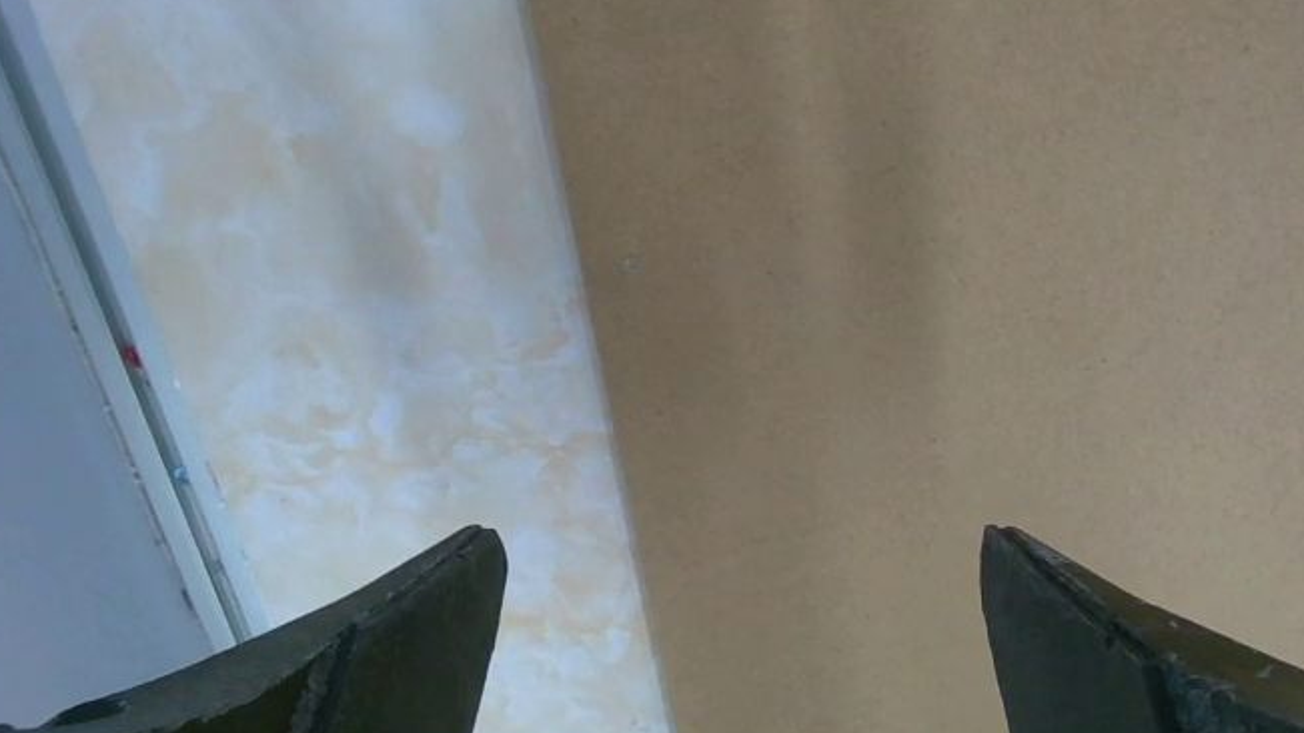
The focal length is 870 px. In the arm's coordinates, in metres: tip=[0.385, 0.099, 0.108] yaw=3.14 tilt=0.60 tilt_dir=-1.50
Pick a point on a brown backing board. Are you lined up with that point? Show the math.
Brown backing board: at (1076, 239)
Where the gripper would land, going straight down: (754, 423)
Error right in the image ≈ 0.079 m
Error up in the image ≈ 0.048 m
Image right, in the arm's axes = (cos(yaw), sin(yaw)) = (cos(3.14), sin(3.14)) = (-1.000, 0.002)
Image up, in the arm's axes = (-sin(yaw), cos(yaw)) = (-0.002, -1.000)
Move = error right × image right + error up × image up = 0.079 × (-1.000, 0.002) + 0.048 × (-0.002, -1.000) = (-0.079, -0.048) m
Target = tip + move = (0.385, 0.099) + (-0.079, -0.048) = (0.306, 0.051) m
Distance to move = √((-0.079)² + (-0.048)²) = 0.092 m
Lined up (within 0.02 m)? 0.092 ≥ 0.02, so no
